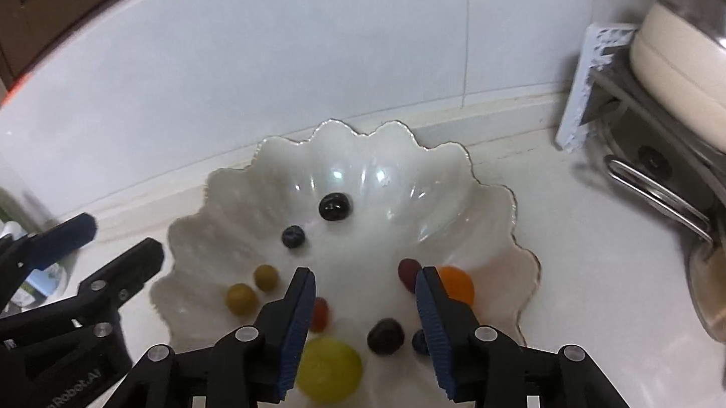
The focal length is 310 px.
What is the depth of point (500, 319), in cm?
17.6
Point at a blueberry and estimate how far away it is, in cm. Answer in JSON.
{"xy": [293, 236], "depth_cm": 27.4}
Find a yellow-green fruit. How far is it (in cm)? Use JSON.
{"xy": [329, 369], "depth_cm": 17.0}
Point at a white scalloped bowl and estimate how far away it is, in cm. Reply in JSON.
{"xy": [441, 168], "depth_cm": 26.3}
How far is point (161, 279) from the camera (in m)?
0.204
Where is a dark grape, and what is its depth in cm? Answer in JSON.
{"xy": [334, 207], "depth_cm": 28.4}
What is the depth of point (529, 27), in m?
0.268
